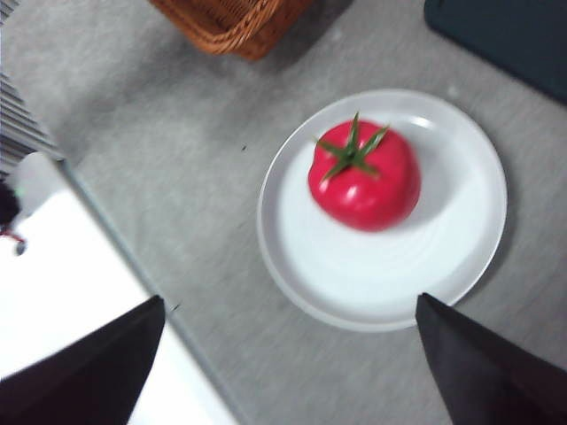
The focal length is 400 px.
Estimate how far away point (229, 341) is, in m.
0.332
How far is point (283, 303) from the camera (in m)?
0.325
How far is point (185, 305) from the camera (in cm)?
35.6
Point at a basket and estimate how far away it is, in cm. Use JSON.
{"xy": [244, 28], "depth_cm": 33.9}
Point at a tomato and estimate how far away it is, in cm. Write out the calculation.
Position in the image: (365, 179)
Endpoints: (314, 152), (417, 198)
Size in pixels = sqrt((417 - 314)^2 + (198 - 152)^2) = 113 px
Real size: about 7.8 cm
Depth = focal length * real size / size in pixels = 400 * 7.8 / 113 = 27.6 cm
